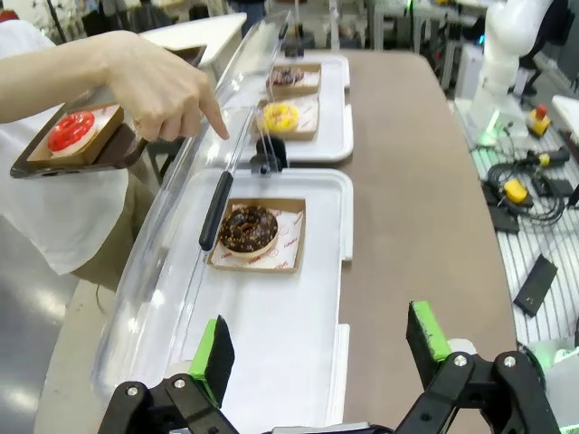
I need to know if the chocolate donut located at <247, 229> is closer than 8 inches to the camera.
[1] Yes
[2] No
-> 2
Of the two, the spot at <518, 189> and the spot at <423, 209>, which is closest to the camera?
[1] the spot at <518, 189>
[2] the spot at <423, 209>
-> 2
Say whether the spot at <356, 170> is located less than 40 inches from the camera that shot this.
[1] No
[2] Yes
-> 2
